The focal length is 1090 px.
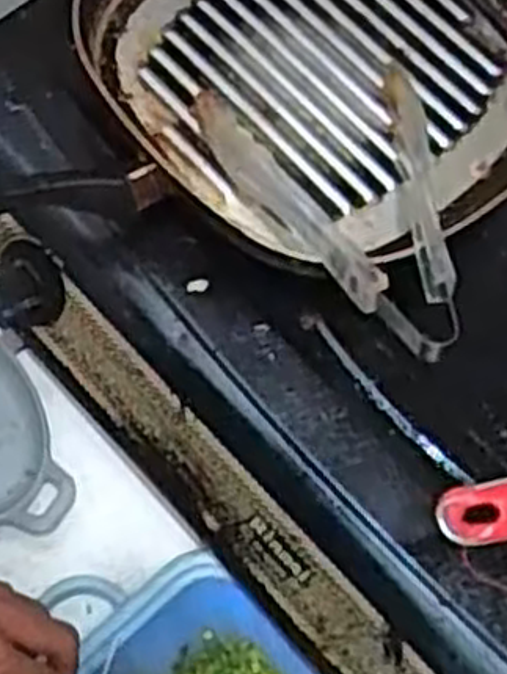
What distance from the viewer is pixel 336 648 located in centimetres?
61.9

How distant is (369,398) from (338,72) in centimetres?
19.4

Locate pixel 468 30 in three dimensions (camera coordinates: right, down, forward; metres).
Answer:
(0.132, -0.189, 0.668)

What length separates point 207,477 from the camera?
0.627 metres

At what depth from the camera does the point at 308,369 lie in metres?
0.610

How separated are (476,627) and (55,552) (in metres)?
0.251

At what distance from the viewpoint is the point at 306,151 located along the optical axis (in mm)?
620

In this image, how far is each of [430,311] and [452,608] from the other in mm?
155

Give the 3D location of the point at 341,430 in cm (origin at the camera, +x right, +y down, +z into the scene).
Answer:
(4.6, 4.9, 59.9)

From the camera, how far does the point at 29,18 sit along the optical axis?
0.665 m

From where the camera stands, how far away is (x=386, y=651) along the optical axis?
1.966ft

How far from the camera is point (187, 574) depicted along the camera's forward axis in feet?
2.156

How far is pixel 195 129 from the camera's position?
620mm

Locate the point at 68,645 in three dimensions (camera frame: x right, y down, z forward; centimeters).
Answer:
(-9.7, 15.9, 58.1)

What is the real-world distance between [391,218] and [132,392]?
7.00 inches

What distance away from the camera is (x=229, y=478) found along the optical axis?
0.622 meters
